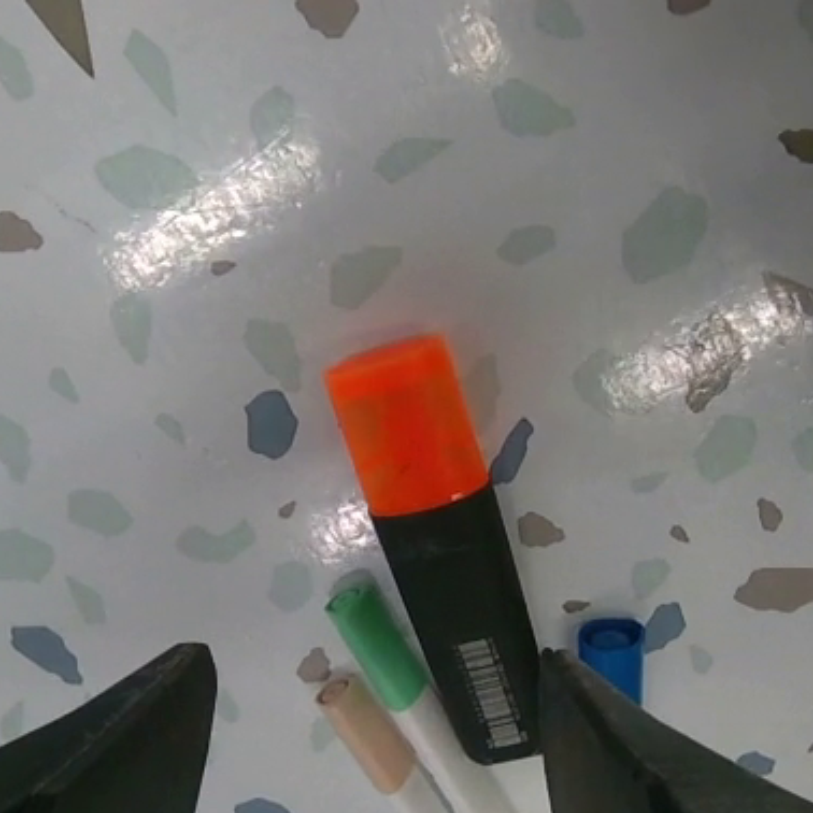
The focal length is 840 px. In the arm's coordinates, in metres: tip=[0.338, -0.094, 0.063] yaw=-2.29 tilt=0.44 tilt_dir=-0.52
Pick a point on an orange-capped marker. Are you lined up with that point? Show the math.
Orange-capped marker: pixel (422, 547)
Spot straight below the gripper: (397, 566)
Gap right in the image ~ 0.005 m
Gap up in the image ~ 0.005 m
Image right, in the arm's axes = (cos(yaw), sin(yaw)) = (cos(-2.29), sin(-2.29)) = (-0.659, -0.752)
Image up, in the arm's axes = (-sin(yaw), cos(yaw)) = (0.752, -0.659)
Move = gap right * image right + gap up * image up = 0.005 * (-0.659, -0.752) + 0.005 * (0.752, -0.659) = (0.000, -0.007) m
New position = tip + move = (0.338, -0.094) + (0.000, -0.007) = (0.338, -0.101) m
Length of the move = sqrt(0.000**2 + (-0.007)**2) = 0.007 m
Lined up (within 0.02 m)? 0.007 < 0.02, so yes
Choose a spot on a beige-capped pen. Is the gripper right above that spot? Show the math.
Beige-capped pen: pixel (403, 799)
Spot straight below the gripper: (397, 566)
Gap right in the image ~ 0.000 m
Gap up in the image ~ -0.069 m
Image right, in the arm's axes = (cos(yaw), sin(yaw)) = (cos(-2.29), sin(-2.29)) = (-0.659, -0.752)
Image up, in the arm's axes = (-sin(yaw), cos(yaw)) = (0.752, -0.659)
Move = gap right * image right + gap up * image up = 0.000 * (-0.659, -0.752) + (-0.069) * (0.752, -0.659) = (-0.052, 0.045) m
New position = tip + move = (0.338, -0.094) + (-0.052, 0.045) = (0.286, -0.049) m
Length of the move = sqrt((-0.052)**2 + 0.045**2) = 0.069 m
Lined up (within 0.02 m)? 0.069 >= 0.02, so no
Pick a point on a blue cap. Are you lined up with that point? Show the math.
Blue cap: pixel (609, 652)
Spot straight below the gripper: (397, 566)
Gap right in the image ~ 0.048 m
Gap up in the image ~ -0.021 m
Image right, in the arm's axes = (cos(yaw), sin(yaw)) = (cos(-2.29), sin(-2.29)) = (-0.659, -0.752)
Image up, in the arm's axes = (-sin(yaw), cos(yaw)) = (0.752, -0.659)
Move = gap right * image right + gap up * image up = 0.048 * (-0.659, -0.752) + (-0.021) * (0.752, -0.659) = (-0.047, -0.022) m
New position = tip + move = (0.338, -0.094) + (-0.047, -0.022) = (0.291, -0.116) m
Length of the move = sqrt((-0.047)**2 + (-0.022)**2) = 0.052 m
Lined up (within 0.02 m)? 0.052 >= 0.02, so no
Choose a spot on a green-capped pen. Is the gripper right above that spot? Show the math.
Green-capped pen: pixel (416, 721)
Spot straight below the gripper: (397, 566)
Gap right in the image ~ 0.003 m
Gap up in the image ~ -0.046 m
Image right, in the arm's axes = (cos(yaw), sin(yaw)) = (cos(-2.29), sin(-2.29)) = (-0.659, -0.752)
Image up, in the arm's axes = (-sin(yaw), cos(yaw)) = (0.752, -0.659)
Move = gap right * image right + gap up * image up = 0.003 * (-0.659, -0.752) + (-0.046) * (0.752, -0.659) = (-0.037, 0.028) m
New position = tip + move = (0.338, -0.094) + (-0.037, 0.028) = (0.301, -0.066) m
Length of the move = sqrt((-0.037)**2 + 0.028**2) = 0.046 m
Lined up (within 0.02 m)? 0.046 >= 0.02, so no
